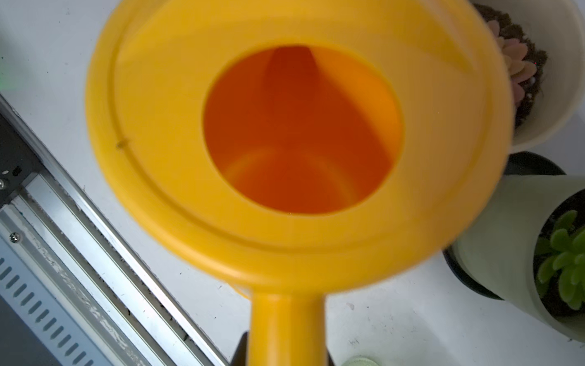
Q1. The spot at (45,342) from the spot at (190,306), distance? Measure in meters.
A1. about 0.157 meters

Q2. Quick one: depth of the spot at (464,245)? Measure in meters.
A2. about 0.251 meters

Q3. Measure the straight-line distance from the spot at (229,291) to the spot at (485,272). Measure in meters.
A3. about 0.225 meters

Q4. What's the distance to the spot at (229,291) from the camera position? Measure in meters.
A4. about 0.277 meters

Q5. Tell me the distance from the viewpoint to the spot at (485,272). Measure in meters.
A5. about 0.229 meters

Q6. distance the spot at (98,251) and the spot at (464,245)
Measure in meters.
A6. about 0.348 meters

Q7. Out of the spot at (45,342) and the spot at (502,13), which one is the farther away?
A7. the spot at (45,342)

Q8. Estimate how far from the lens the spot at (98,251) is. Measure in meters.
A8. about 0.271 meters

